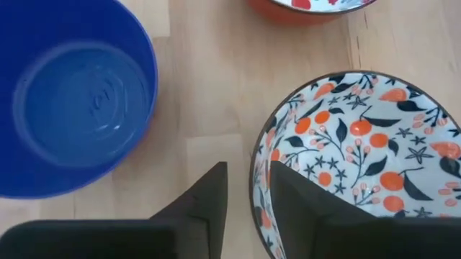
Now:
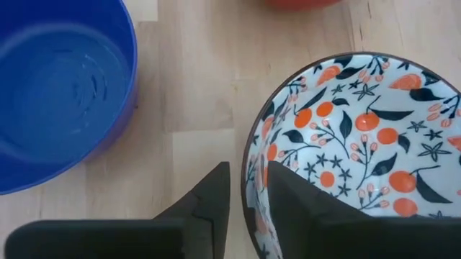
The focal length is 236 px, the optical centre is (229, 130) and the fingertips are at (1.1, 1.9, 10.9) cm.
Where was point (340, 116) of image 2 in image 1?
[336, 123]
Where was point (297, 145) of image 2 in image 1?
[298, 149]
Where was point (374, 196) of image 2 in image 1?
[366, 193]
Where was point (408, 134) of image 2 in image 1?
[397, 139]
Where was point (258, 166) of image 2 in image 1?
[262, 170]
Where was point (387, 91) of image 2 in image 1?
[377, 102]
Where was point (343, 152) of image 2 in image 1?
[339, 154]
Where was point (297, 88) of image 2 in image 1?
[296, 103]
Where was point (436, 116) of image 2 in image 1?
[420, 125]
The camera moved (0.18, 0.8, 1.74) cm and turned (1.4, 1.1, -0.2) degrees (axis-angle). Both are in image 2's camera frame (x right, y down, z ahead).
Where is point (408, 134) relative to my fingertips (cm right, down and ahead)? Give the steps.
Match in image 1: (397, 139)
Lens distortion: small
Corrected for the turn = (397, 139) rotated by (-1.4, -1.1, 0.2) degrees = (390, 145)
Disparity in x = 390 - 408 = -18 px
Pixels from centre = 390 - 229 = 161 px
Depth = (focal length × move right - pixels from centre × move ahead) / disparity = (236 × 0.18 - 161 × 1.74) / (-18) = (42.48 - 280.14) / (-18) = -237.66 / (-18) = 13.2 cm
Right of the camera ≈ 10.2 cm
Down from the camera ≈ 0.2 cm
Offset = (right, down, depth) - fingertips = (10.2, 0.2, 13.2) - (1.1, 1.9, 10.9) = (9.1, -1.7, 2.3) cm
Between the fingers? no
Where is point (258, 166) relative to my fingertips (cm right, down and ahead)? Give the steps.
Match in image 1: (262, 170)
Lens distortion: small
Corrected for the turn = (262, 170) rotated by (-1.4, -1.1, 0.2) degrees = (257, 176)
Disparity in y = 176 - 166 = 10 px
Pixels from centre = 176 - 130 = 46 px
Depth = (focal length × move down - pixels from centre × move ahead) / disparity = (236 × 0.8 - 46 × 1.74) / 10 = (188.8 - 80.04) / 10 = 108.76 / 10 = 10.9 cm
Right of the camera = (x - centre x) × depth / focal length = (258 - 229) × 10.9 / 236 = 1.3 cm
Down from the camera = (y - centre y) × depth / focal length = (166 - 130) × 10.9 / 236 = 1.7 cm
Offset = (right, down, depth) - fingertips = (1.3, 1.7, 10.9) - (1.1, 1.9, 10.9) = (0.2, -0.2, 0.0) cm
Between the fingers? yes
